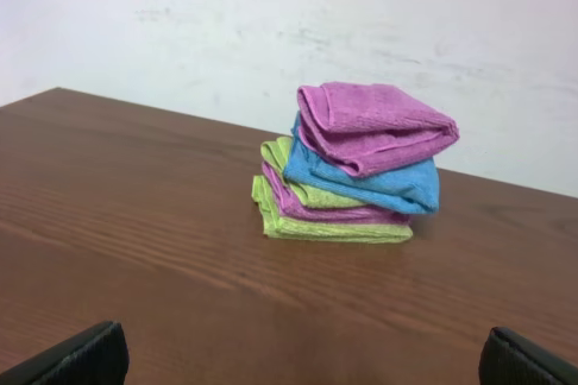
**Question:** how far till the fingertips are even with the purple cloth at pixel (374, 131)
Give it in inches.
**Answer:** 11.6 in

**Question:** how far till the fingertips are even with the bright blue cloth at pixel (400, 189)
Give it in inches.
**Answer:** 10.5 in

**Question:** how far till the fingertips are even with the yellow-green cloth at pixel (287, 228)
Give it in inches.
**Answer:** 10.6 in

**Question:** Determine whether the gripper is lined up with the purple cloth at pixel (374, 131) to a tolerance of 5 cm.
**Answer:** nope

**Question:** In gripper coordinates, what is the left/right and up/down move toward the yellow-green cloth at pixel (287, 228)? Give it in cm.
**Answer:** left: 1.5 cm, down: 11.8 cm

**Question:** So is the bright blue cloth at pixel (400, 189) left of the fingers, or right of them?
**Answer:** right

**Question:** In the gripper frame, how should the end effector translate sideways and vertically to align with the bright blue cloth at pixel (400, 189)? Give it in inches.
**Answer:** right: 3.7 in, down: 2.9 in

